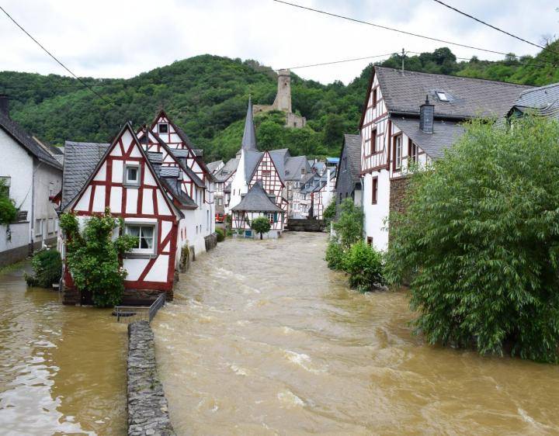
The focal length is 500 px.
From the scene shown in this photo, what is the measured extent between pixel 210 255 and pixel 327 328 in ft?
60.5

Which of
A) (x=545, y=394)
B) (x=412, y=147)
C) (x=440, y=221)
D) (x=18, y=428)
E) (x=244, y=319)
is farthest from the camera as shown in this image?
(x=412, y=147)

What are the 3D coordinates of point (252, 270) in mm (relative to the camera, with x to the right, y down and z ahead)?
(-1382, 2704, 25672)

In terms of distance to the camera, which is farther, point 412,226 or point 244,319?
point 244,319

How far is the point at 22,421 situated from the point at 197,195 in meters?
22.9

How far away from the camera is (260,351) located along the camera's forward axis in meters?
11.6

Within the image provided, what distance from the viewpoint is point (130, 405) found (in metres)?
7.41

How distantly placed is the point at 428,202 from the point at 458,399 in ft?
14.0

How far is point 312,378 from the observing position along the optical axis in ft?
32.3

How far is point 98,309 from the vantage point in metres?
15.3

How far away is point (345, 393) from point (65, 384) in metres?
5.15

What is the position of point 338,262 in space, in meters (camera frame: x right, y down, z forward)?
(2.84, 2.16, 24.11)

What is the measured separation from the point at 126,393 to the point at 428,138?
15.3m

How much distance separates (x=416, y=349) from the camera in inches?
469

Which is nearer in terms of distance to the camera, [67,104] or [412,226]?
[412,226]

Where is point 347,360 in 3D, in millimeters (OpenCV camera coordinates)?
(1522, 3193, 11148)

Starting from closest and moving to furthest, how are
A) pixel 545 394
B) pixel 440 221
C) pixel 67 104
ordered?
pixel 545 394, pixel 440 221, pixel 67 104

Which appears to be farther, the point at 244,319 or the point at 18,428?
the point at 244,319

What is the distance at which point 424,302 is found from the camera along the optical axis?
1203cm

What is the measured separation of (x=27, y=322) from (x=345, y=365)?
8776mm

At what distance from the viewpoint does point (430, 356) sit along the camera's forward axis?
1136 cm

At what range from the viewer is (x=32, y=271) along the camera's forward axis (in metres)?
22.1

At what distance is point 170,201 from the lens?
1579 cm
